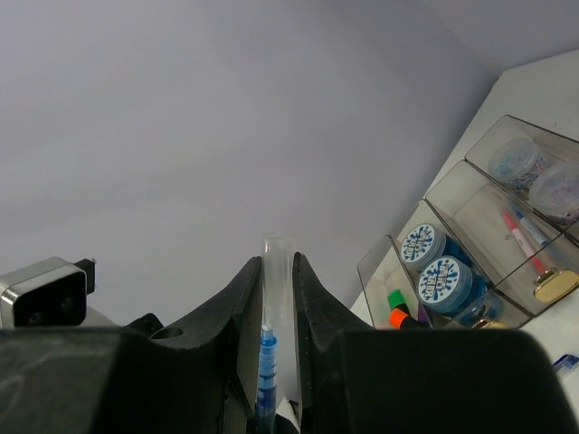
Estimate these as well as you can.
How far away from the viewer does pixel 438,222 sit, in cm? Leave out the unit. 51.8
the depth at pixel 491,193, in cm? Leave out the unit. 50.9
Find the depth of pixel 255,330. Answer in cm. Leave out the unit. 10.7
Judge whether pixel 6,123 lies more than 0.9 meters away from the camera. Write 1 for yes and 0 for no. 0
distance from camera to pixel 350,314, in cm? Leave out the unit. 8.8
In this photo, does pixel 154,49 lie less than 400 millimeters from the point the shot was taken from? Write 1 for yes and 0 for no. 0
